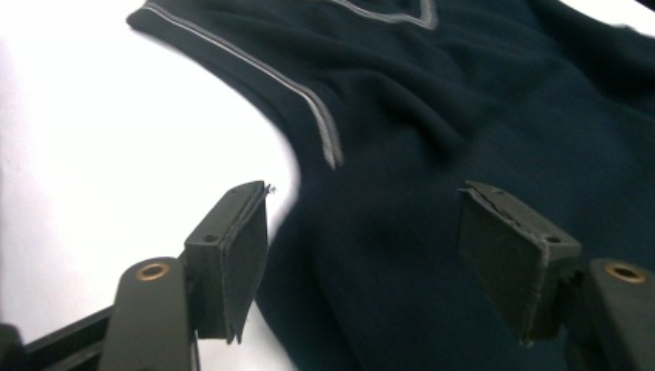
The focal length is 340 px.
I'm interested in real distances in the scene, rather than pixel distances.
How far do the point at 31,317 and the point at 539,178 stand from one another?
25.8cm

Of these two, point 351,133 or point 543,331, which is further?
point 351,133

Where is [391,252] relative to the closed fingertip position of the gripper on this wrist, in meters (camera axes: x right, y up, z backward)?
(0.019, -0.023, -0.038)

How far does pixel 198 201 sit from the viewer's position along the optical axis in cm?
16.7

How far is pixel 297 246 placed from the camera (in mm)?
155

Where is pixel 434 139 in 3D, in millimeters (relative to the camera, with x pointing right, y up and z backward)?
(64, 27, -202)

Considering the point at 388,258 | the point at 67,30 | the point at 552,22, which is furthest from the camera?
the point at 552,22

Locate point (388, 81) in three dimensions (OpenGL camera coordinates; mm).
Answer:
(40, 68, -220)

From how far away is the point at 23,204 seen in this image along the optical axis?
0.501 feet

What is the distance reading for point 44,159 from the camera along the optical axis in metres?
0.17

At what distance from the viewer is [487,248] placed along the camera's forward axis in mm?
86

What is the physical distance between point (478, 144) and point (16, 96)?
0.880 feet

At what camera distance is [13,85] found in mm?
189

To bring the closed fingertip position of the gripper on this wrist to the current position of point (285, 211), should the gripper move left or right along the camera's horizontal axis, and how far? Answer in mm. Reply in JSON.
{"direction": "left", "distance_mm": 32}

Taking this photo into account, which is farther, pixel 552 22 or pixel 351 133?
pixel 552 22

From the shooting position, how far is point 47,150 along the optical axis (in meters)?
0.17

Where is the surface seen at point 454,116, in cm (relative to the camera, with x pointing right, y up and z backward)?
(8.2, 4.5, -21.7)

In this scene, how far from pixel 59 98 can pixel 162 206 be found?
0.321 feet

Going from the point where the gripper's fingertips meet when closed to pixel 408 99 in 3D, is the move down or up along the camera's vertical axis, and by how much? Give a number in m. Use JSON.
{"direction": "up", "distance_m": 0.062}

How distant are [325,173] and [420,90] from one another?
97 millimetres

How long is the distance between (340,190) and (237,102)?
9.0 centimetres

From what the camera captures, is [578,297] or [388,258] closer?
[578,297]

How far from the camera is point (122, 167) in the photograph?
171 mm

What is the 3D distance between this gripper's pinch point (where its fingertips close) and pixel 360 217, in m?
0.05

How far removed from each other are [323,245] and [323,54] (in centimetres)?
14.2

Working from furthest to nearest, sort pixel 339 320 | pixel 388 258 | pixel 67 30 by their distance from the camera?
1. pixel 67 30
2. pixel 388 258
3. pixel 339 320

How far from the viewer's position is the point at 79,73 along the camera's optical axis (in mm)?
202
